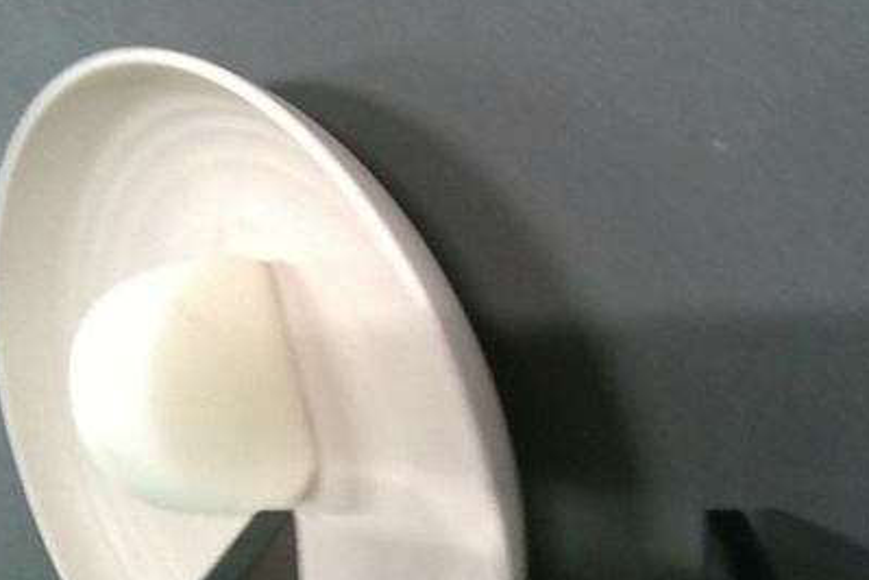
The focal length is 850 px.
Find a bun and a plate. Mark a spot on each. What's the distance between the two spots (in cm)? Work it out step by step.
Bun: at (184, 382), depth: about 18.7 cm
Plate: at (380, 382), depth: about 19.3 cm
Gap in the image plane: about 4.3 cm
Depth gap = 19.3 - 18.7 = 0.6 cm
Distance = sqrt(gap in the image plane^2 + depth gap^2) = sqrt(4.3^2 + 0.6^2) = 4.3 cm
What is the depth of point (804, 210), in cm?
13.9
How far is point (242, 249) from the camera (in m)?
0.214
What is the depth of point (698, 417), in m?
0.158
